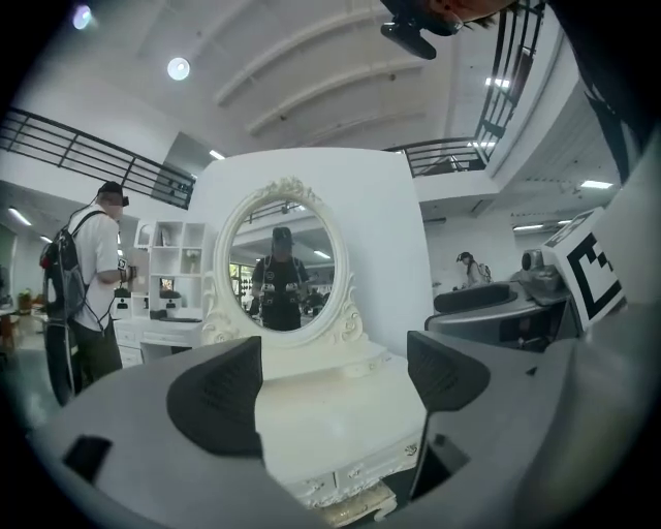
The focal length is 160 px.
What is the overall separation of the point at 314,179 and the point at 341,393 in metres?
1.423

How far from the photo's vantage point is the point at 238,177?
1.786m

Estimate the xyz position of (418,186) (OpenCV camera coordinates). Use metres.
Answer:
(1.543, -1.297, 2.354)

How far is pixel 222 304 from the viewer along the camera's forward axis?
0.473 meters

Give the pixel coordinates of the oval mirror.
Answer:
(281, 274)

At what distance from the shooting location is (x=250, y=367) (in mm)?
65

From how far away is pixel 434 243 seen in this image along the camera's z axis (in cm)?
317.1

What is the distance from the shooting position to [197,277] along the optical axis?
1.393 meters

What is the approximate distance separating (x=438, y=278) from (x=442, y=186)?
1.926m

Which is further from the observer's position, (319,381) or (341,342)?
(341,342)

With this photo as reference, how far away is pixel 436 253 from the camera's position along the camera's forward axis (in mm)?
3126

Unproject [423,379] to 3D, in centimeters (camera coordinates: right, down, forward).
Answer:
(4.9, 6.3, 6.3)

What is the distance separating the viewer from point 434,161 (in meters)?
2.449

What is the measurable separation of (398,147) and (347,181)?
2.771 metres

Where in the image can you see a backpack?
(69, 277)

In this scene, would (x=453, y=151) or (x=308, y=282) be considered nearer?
(x=308, y=282)

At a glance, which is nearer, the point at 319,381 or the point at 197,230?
the point at 319,381

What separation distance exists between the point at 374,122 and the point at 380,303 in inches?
216.03

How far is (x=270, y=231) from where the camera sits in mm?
670
